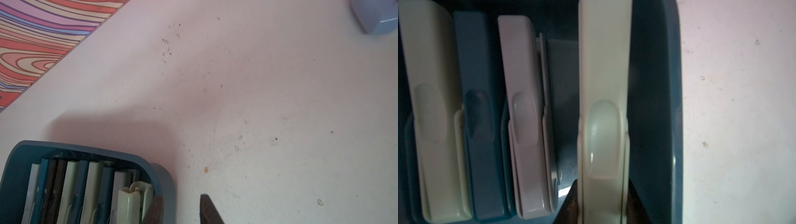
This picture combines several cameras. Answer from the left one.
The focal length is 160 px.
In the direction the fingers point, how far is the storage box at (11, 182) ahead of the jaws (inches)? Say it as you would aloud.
Six inches

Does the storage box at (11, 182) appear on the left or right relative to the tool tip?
Left

